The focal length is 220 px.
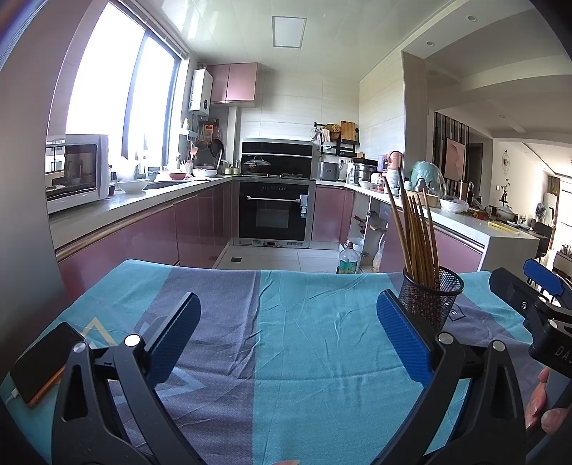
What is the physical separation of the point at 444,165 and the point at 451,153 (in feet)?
0.982

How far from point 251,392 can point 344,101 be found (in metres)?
3.300

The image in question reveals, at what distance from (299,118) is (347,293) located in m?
2.859

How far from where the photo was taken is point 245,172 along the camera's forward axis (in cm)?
264.5

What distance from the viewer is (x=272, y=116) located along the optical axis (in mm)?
2722

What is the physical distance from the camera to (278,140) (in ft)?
8.877

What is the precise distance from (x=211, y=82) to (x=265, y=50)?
85.9 cm

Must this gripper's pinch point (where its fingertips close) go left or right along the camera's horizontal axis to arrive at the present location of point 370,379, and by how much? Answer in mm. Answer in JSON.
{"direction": "right", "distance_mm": 102}

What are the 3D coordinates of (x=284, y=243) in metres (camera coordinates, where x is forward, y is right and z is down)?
(2.610, -0.045, 0.143)

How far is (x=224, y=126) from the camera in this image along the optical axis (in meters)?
2.709

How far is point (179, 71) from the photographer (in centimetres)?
175.2

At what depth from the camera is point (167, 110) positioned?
5.970 ft

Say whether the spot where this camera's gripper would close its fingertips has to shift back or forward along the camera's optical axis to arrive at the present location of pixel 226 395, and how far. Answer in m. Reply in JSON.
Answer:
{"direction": "forward", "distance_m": 0.055}

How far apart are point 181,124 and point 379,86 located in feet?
7.577

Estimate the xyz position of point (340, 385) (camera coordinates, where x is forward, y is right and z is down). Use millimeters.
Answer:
(209, 63, 183)

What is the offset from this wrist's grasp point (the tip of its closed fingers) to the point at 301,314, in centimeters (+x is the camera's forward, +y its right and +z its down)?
(21.5, 2.3, 10.3)

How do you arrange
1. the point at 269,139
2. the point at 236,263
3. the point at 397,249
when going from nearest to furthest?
the point at 397,249 < the point at 236,263 < the point at 269,139

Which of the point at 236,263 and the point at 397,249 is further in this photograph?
the point at 236,263

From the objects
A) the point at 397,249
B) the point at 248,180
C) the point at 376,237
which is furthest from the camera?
the point at 248,180

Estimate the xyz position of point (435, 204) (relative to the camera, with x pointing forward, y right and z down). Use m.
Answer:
(1.093, 0.879, -0.162)

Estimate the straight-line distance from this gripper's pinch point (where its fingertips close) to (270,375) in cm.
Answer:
16.7

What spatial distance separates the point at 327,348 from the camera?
10.69 inches

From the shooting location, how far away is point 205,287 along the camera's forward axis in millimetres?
392

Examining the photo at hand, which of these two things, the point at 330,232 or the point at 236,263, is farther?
the point at 330,232

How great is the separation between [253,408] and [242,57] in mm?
2993

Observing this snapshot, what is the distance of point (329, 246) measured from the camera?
2.651 meters

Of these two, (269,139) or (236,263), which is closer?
(236,263)
